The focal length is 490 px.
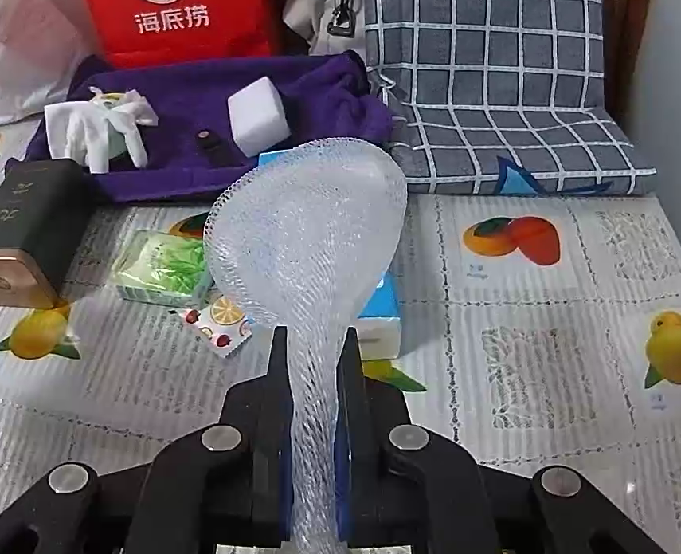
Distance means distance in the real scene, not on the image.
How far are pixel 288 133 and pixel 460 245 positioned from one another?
0.639ft

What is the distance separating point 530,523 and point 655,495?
10.79 inches

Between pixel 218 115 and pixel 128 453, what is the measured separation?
36.8 centimetres

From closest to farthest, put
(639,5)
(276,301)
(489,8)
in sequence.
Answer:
1. (276,301)
2. (489,8)
3. (639,5)

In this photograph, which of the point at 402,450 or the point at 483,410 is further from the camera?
the point at 483,410

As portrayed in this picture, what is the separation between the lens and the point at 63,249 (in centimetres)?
36.6

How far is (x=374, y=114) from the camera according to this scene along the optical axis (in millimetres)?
418

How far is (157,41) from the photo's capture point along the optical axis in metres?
0.520

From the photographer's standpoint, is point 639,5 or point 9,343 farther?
point 639,5

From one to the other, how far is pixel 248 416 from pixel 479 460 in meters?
0.236

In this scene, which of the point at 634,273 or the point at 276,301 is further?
the point at 634,273

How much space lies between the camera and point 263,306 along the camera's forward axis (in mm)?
120

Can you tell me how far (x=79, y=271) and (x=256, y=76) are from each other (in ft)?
0.998

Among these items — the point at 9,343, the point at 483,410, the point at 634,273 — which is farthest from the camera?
the point at 634,273

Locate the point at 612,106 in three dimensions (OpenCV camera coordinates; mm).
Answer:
(428, -250, 646)

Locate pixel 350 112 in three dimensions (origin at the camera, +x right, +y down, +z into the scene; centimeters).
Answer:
(1.1, -15.5, 44.8)

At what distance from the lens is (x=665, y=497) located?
244 millimetres

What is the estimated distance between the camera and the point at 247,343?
1.108 feet

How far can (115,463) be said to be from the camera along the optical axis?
0.913 ft

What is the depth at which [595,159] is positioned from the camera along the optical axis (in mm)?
402

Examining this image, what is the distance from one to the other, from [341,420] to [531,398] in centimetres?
25.2

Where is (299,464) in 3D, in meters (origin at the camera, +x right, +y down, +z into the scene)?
(-0.008, 0.038, 0.093)

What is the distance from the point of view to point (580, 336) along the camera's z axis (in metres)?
0.328
